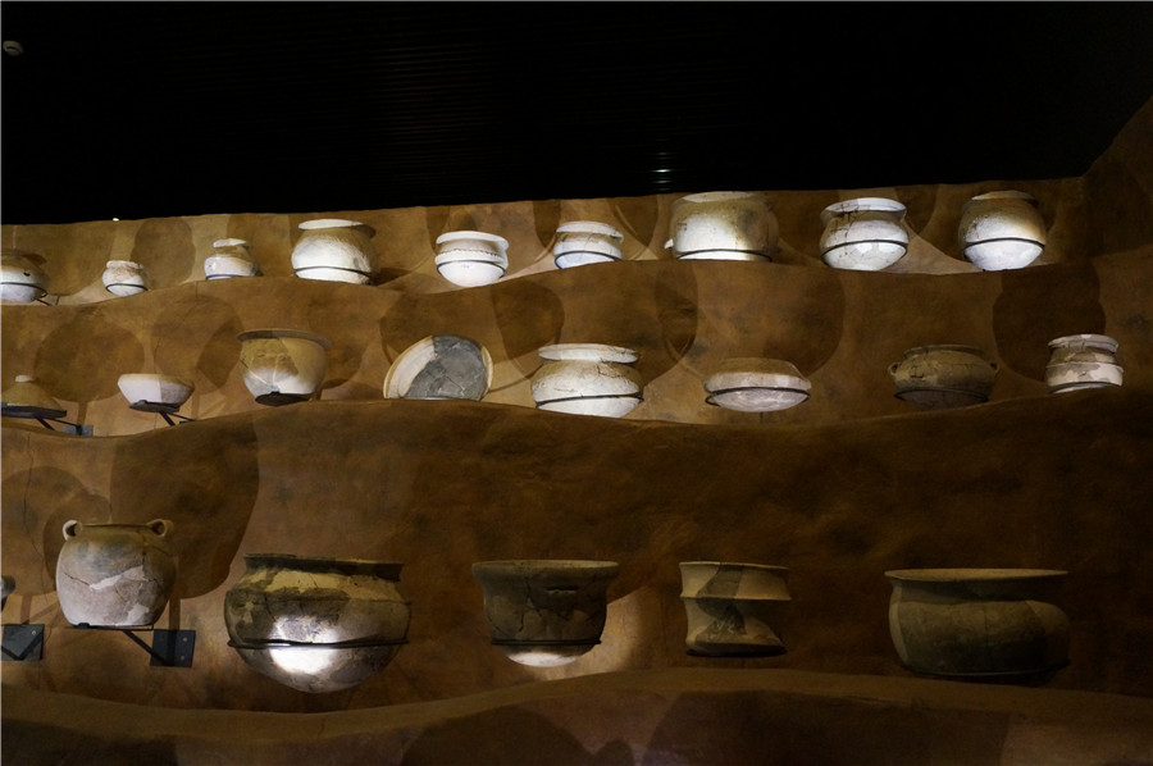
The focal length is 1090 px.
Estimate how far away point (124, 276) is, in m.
4.03
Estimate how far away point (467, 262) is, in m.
3.52
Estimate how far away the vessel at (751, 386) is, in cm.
299.1
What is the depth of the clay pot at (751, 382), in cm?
299.1
